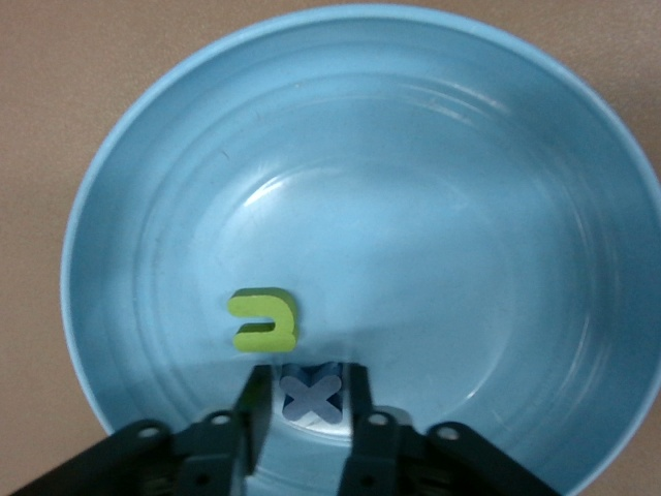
How much deeper does the blue plate at pixel (464, 207) sit in the image than the spot at pixel (184, 442)?
Answer:
26 mm.
the spot at pixel (436, 361) or the spot at pixel (372, 40) nearer to camera
Answer:
The spot at pixel (372, 40).
For this image, determine the depth of the spot at pixel (21, 374).
Answer:
175 mm.
